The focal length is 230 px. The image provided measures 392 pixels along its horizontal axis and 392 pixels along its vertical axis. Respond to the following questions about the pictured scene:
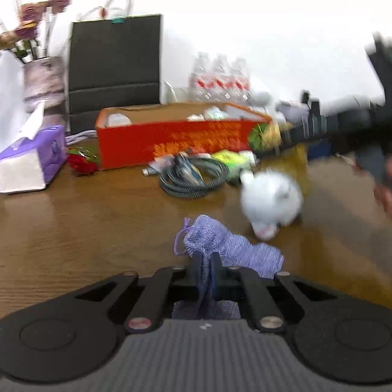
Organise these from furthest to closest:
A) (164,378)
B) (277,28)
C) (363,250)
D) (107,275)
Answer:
(277,28) → (363,250) → (107,275) → (164,378)

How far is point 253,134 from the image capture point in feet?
1.270

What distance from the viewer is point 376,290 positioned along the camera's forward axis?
0.146m

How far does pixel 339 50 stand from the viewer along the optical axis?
68.7 cm

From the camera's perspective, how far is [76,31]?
1.342 ft

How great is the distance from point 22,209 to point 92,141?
0.283 meters

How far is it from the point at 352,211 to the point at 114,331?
0.321 metres

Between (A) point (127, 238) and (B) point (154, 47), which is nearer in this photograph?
(A) point (127, 238)

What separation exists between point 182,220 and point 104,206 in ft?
0.331

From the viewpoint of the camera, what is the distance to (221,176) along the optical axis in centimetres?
28.9

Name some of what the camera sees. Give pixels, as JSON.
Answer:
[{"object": "purple cloth", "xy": [231, 250]}]

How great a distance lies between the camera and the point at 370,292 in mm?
146

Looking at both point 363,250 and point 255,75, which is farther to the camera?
point 255,75

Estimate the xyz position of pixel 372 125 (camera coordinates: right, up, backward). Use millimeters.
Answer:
(146, 61, -139)

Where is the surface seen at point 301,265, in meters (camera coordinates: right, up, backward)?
(0.096, -0.064, -0.184)

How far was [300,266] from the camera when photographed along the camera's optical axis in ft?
0.600

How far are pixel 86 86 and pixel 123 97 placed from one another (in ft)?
0.360

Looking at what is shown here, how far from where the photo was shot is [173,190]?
0.282 m
